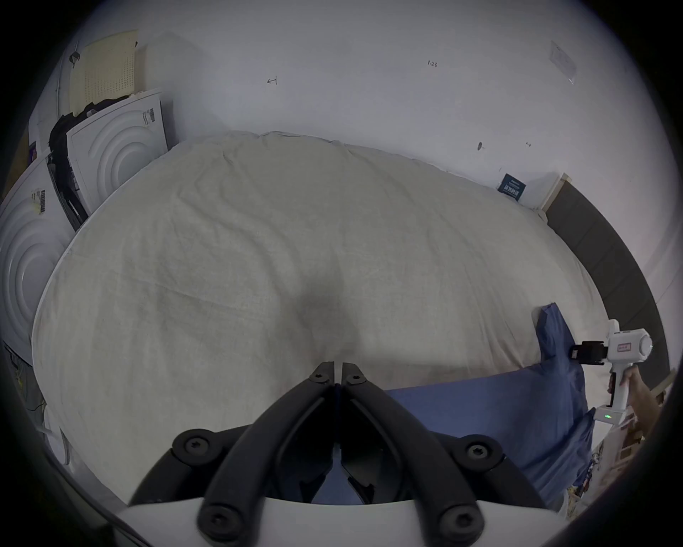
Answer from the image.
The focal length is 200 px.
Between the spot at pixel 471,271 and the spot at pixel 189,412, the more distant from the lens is the spot at pixel 471,271.
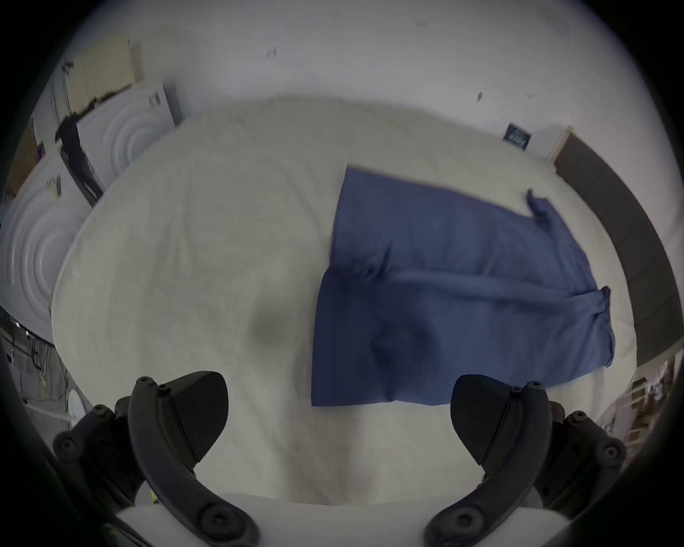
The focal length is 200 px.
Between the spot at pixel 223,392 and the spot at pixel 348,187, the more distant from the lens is the spot at pixel 348,187.
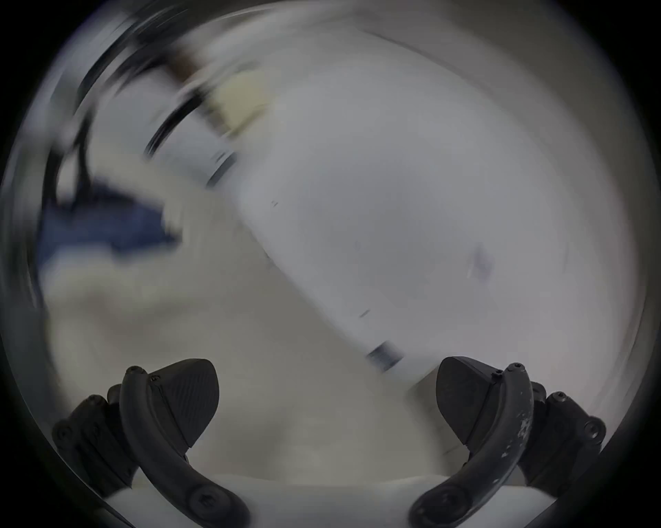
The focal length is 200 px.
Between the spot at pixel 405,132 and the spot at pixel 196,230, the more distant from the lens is the spot at pixel 405,132.
